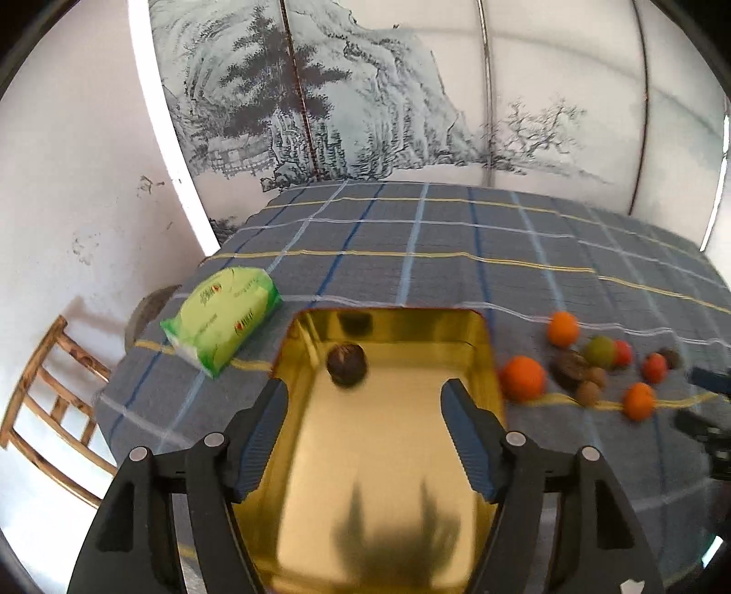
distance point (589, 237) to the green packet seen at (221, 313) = 61.3 cm
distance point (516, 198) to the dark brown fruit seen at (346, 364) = 54.4 cm
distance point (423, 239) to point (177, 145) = 93.0 cm
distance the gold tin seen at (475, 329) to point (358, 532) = 19.7 cm
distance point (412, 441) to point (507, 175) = 74.6 cm
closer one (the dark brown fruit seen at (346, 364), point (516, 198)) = The dark brown fruit seen at (346, 364)
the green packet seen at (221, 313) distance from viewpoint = 27.8 cm
